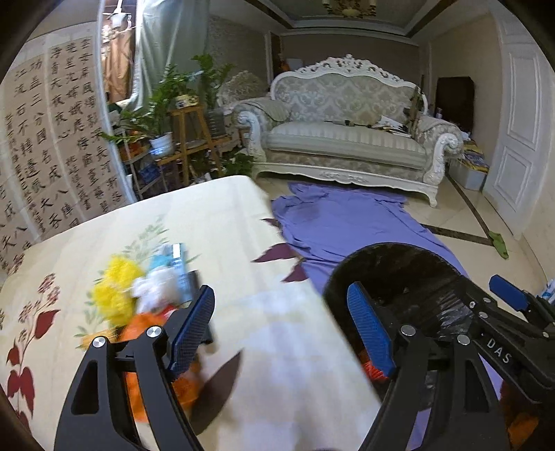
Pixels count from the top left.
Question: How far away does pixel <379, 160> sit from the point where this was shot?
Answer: around 54.8 inches

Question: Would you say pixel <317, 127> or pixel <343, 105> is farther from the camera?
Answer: pixel <343, 105>

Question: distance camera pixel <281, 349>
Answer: around 6.3 inches

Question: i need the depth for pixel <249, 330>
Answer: around 6.9 inches

